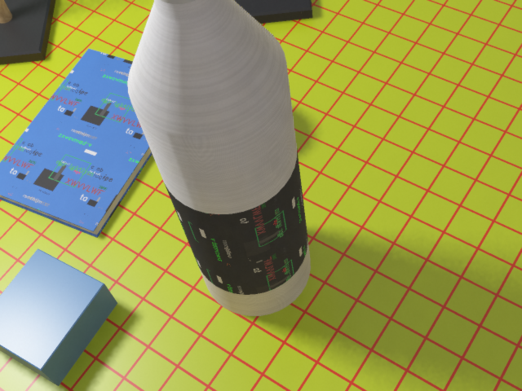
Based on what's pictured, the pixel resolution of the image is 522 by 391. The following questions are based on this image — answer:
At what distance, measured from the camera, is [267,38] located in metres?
0.38

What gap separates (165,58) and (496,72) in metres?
0.41

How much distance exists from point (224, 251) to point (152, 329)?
13.1 centimetres

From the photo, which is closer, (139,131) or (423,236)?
(423,236)

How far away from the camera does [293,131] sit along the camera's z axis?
42.4 cm

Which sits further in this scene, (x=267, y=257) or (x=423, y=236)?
(x=423, y=236)

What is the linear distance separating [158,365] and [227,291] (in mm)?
82

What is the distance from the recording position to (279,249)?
486 mm

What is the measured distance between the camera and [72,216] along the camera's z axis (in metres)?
0.62

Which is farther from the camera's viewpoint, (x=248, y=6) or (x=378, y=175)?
(x=248, y=6)

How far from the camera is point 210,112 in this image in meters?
0.36

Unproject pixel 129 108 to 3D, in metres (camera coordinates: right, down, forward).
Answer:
(-0.125, -0.082, 0.677)

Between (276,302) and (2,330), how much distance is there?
208 mm

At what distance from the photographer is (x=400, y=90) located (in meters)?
0.67

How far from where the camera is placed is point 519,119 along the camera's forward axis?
63.3 centimetres

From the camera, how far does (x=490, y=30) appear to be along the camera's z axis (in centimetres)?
69.4

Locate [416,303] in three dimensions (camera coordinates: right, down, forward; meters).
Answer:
(0.120, 0.083, 0.550)

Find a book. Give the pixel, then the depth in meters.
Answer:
(79, 148), 0.657 meters
